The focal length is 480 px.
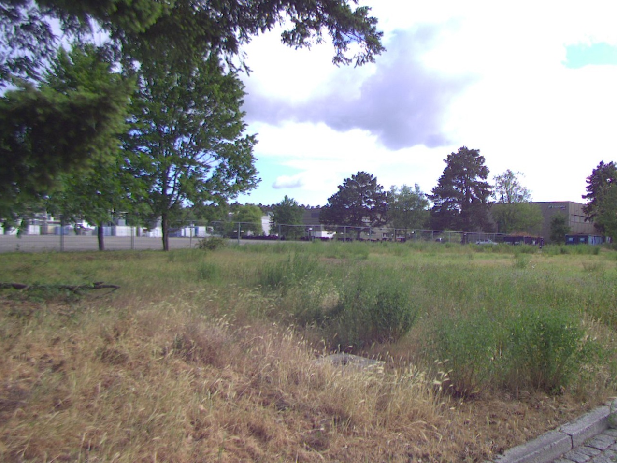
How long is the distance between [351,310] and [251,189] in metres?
22.2

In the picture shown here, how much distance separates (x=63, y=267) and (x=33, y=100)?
1417cm

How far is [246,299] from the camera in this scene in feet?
24.7

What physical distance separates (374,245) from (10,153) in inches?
1206

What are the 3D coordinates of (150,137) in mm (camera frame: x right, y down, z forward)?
(-7412, -4245, 23656)

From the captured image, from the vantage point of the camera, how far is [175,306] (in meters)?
6.84

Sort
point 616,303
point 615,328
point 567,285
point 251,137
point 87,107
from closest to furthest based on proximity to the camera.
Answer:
point 87,107 < point 615,328 < point 616,303 < point 567,285 < point 251,137

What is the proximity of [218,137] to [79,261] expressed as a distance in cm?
1199

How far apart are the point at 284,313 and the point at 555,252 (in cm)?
3386

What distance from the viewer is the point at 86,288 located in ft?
27.8

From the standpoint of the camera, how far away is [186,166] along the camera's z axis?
82.4ft

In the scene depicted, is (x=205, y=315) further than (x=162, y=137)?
No

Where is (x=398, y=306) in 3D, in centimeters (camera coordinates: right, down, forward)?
(122, 97, 633)

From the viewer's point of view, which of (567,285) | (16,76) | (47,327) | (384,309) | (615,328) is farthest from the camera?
(567,285)

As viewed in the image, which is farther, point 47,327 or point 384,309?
point 384,309

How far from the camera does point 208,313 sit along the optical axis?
6.93 m

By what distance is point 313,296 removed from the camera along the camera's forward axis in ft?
24.1

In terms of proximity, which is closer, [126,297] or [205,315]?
[205,315]

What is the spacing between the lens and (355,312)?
7.24 m

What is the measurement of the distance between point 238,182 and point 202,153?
3540mm

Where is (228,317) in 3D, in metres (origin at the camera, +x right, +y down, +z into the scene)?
(-1.14, 1.20, 7.07)

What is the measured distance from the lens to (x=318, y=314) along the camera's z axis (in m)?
6.76

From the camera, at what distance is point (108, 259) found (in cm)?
1776
